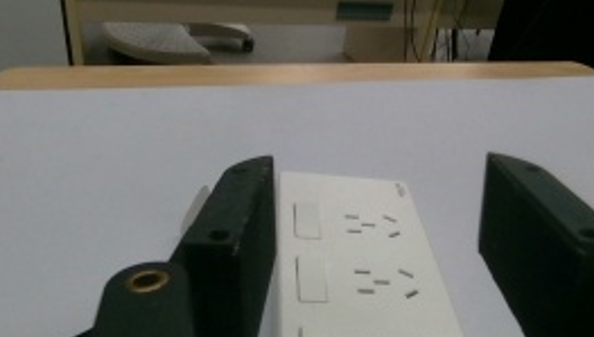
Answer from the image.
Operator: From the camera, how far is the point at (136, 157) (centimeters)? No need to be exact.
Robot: Somewhere near 35 cm.
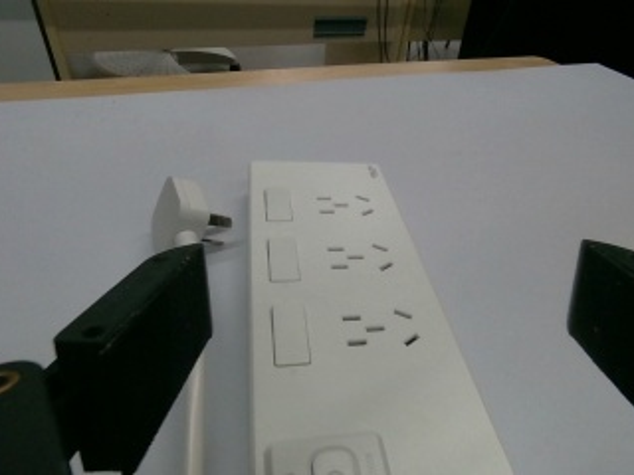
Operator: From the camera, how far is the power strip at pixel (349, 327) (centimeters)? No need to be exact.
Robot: Somewhere near 18 cm.
